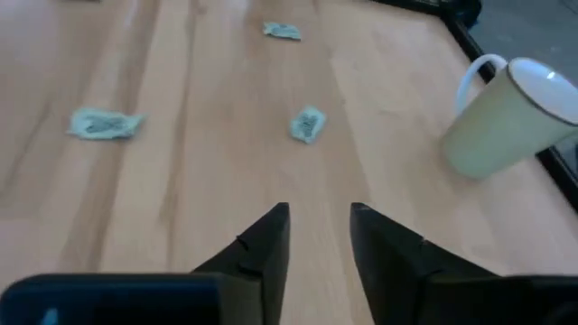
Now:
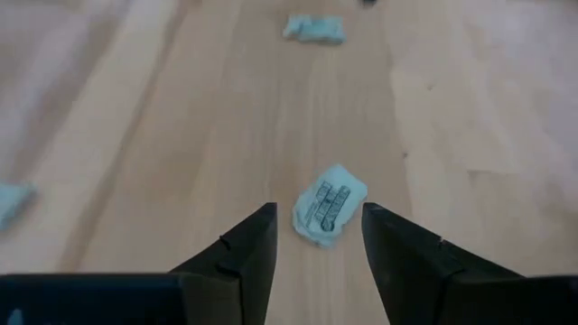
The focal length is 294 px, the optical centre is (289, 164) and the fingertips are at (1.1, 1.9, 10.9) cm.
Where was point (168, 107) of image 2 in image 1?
[204, 75]
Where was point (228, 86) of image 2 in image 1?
[237, 63]
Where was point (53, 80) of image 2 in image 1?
[124, 54]
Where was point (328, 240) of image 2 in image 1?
[310, 140]
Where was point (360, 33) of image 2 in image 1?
[311, 36]
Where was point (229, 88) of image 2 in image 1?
[238, 64]
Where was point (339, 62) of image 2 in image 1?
[299, 52]
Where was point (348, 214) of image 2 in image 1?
[317, 129]
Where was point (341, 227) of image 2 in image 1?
[315, 134]
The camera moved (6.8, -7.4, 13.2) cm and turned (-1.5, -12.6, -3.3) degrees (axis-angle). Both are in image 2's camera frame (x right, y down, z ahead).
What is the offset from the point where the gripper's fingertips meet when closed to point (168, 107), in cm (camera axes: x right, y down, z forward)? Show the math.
Match in image 1: (204, 75)
Lens distortion: small
Without the rotation = (204, 75) rotated by (1.5, 12.6, 3.3) degrees = (276, 67)
Parallax in x = 276 - 168 = 108 px
Pixels from centre = 276 - 289 = -13 px
Depth = (focal length · move right - pixels from centre · move ahead) / parallax = (294 · 6.8 - (-13) · 13.2) / 108 = (1999.2 - (-171.6)) / 108 = 2170.8 / 108 = 20.1 cm
Right of the camera = (x - centre x) · depth / focal length = (168 - 289) · 20.1 / 294 = -8.3 cm
Down from the camera = (y - centre y) · depth / focal length = (107 - 164) · 20.1 / 294 = -3.9 cm
Offset = (right, down, depth) - fingertips = (-8.3, -3.9, 20.1) - (1.1, 1.9, 10.9) = (-9.4, -5.8, 9.2) cm
Between the fingers? no
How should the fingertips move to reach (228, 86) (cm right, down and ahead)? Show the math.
Match in image 1: (237, 63)
Lens distortion: small
Without the rotation = (237, 63) rotated by (1.5, 12.6, 3.3) degrees = (308, 55)
Parallax in x = 308 - 228 = 80 px
Pixels from centre = 308 - 289 = 19 px
Depth = (focal length · move right - pixels from centre · move ahead) / parallax = (294 · 6.8 - 19 · 13.2) / 80 = (1999.2 - 250.8) / 80 = 1748.4 / 80 = 21.9 cm
Right of the camera = (x - centre x) · depth / focal length = (228 - 289) · 21.9 / 294 = -4.5 cm
Down from the camera = (y - centre y) · depth / focal length = (86 - 164) · 21.9 / 294 = -5.8 cm
Offset = (right, down, depth) - fingertips = (-4.5, -5.8, 21.9) - (1.1, 1.9, 10.9) = (-5.6, -7.7, 11.0) cm
Between the fingers? no
